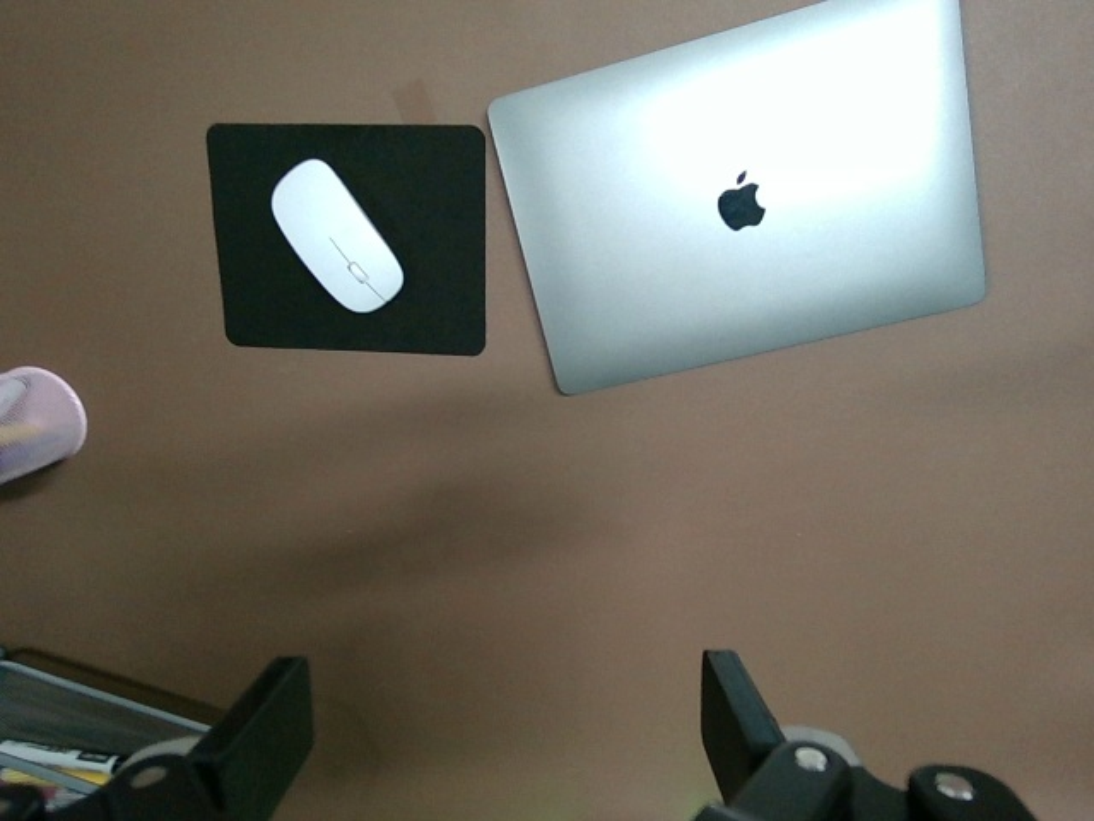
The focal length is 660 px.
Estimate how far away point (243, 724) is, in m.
0.119
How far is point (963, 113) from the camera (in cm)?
42.3
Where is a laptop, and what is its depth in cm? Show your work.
Location: (749, 189)
Edges: (520, 240), (970, 136)
Span in the image = sqrt((970 - 520)^2 + (240 - 136)^2) = 462 px
True span ≈ 30.3 cm
Depth = focal length * true span / span in the image = 660 * 30.3 / 462 = 43.3 cm
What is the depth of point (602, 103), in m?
0.443
